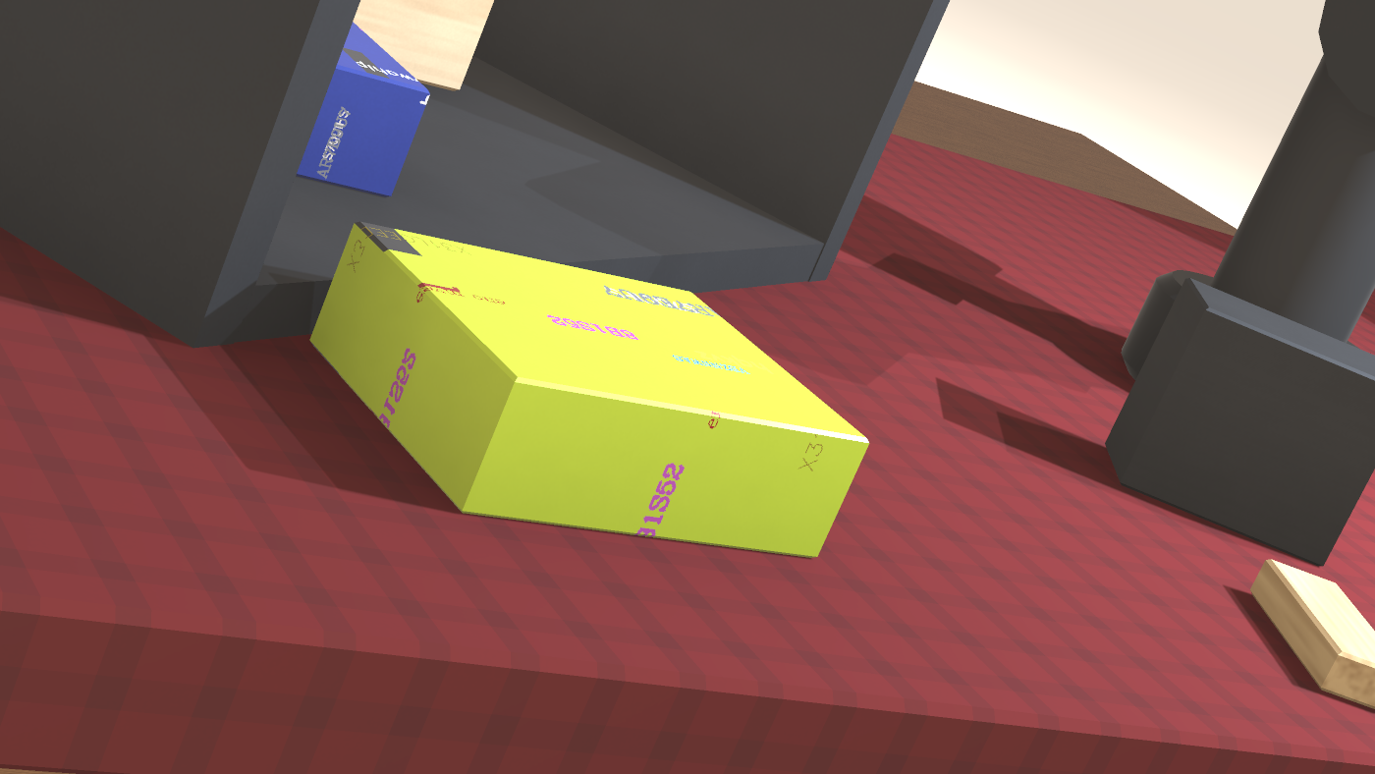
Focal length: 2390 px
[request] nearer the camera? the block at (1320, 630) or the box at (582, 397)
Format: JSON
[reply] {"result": "box"}
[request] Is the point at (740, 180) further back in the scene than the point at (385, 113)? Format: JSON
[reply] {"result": true}
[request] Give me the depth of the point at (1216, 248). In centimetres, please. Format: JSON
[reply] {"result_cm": 113.3}
